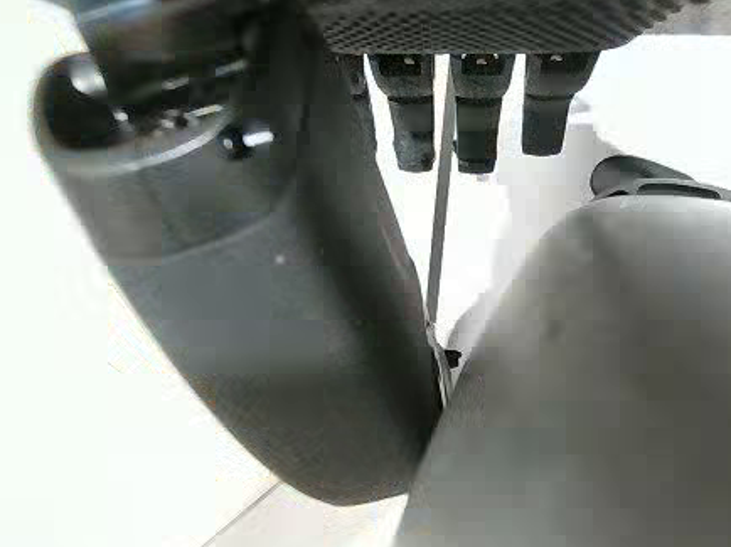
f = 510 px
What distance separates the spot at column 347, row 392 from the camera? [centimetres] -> 7.0 centimetres
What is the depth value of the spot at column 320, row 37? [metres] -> 0.055 metres
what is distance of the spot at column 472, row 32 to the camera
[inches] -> 3.4 inches
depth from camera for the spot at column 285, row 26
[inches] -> 2.0 inches
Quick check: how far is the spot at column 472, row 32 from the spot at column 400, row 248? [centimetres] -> 4.4 centimetres
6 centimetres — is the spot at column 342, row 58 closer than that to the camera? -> no
